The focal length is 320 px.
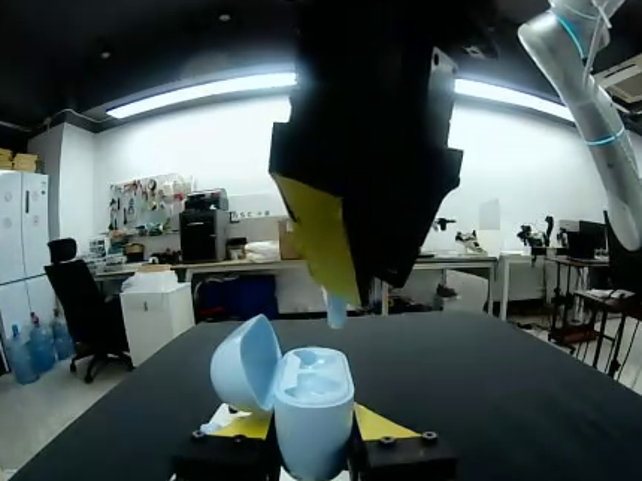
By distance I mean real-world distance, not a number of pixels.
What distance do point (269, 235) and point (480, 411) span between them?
9.288ft

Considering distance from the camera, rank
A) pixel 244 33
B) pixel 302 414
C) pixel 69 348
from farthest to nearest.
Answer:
pixel 244 33 → pixel 69 348 → pixel 302 414

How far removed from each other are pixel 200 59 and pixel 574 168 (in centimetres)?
449.8

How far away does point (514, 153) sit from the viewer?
3.059 metres

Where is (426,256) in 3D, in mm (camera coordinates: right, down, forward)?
(804, 105, 2322)

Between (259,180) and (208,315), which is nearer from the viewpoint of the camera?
(208,315)

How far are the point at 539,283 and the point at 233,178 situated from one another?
11.766 feet

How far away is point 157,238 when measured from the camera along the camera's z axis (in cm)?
309.5

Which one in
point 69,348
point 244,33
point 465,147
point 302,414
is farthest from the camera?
point 465,147

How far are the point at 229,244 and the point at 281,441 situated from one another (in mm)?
2894

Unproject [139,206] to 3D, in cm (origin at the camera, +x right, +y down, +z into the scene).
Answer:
(-201.6, -44.2, 311.4)

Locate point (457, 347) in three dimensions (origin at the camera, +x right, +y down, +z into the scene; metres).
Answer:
(0.230, 0.171, 0.469)

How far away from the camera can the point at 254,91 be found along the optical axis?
3131 mm

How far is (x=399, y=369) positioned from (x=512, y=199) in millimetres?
3383

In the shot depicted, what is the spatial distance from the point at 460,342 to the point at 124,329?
2.394 m

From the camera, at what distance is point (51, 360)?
6.136 feet

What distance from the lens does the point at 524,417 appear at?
24.2 centimetres

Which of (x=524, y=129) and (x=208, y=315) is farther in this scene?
(x=524, y=129)

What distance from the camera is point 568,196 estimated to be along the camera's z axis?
9.910 ft

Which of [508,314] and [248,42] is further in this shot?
[508,314]

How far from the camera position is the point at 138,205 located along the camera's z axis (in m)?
3.116

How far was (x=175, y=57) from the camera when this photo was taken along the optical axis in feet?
8.612

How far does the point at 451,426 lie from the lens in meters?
0.255
